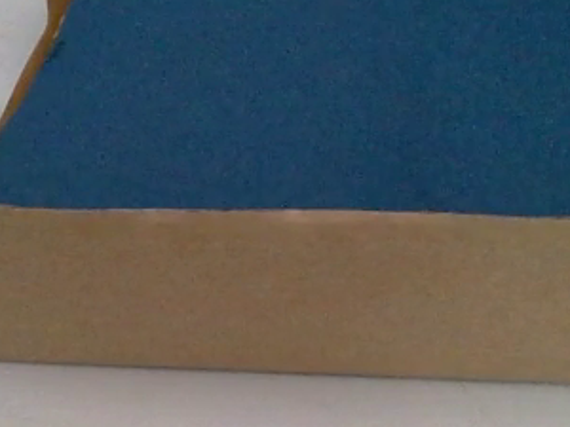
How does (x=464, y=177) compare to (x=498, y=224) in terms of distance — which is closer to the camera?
(x=498, y=224)

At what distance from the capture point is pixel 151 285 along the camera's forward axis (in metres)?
0.168

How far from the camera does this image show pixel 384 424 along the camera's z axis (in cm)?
17.8

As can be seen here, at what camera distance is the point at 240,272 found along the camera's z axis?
16.5 centimetres

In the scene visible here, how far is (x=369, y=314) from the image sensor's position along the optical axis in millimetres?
171

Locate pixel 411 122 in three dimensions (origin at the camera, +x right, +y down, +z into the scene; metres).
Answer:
(0.031, -0.022, 0.197)

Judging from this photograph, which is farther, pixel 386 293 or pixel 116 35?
pixel 116 35

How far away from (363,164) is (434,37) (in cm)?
6.2

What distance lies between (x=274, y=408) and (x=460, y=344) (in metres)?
0.047

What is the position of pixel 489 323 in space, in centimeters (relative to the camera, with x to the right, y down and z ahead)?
(4.5, 2.5, 17.1)

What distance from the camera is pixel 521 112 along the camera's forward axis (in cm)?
19.8

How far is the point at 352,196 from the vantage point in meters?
0.177

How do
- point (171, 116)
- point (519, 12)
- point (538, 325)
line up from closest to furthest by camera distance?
point (538, 325) < point (171, 116) < point (519, 12)

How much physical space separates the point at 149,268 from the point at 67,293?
0.078ft

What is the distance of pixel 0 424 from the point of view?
17.8cm

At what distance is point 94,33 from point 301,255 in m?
0.124

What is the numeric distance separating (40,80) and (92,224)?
8.9 centimetres

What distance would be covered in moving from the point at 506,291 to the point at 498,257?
1.1cm

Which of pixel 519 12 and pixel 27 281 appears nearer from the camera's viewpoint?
pixel 27 281

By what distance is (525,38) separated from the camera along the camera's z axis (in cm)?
22.5

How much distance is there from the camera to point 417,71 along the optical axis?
0.706 feet

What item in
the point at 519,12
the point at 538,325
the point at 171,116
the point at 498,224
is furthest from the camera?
the point at 519,12

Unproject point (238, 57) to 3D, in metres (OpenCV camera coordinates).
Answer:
(-0.014, -0.045, 0.226)
